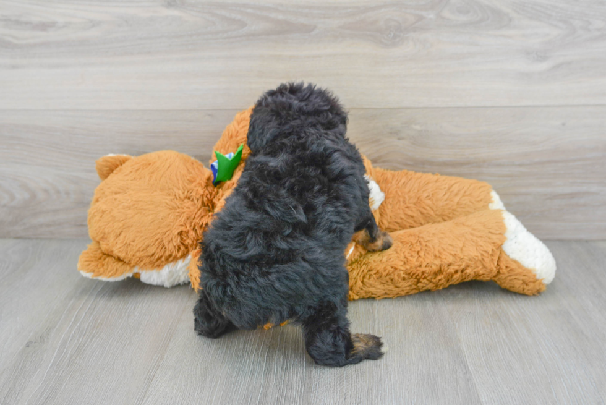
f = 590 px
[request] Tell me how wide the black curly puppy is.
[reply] 0.209 metres
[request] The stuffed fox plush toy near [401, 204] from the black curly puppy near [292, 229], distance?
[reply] 0.290 metres
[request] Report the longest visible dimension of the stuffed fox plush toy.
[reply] 0.674 metres
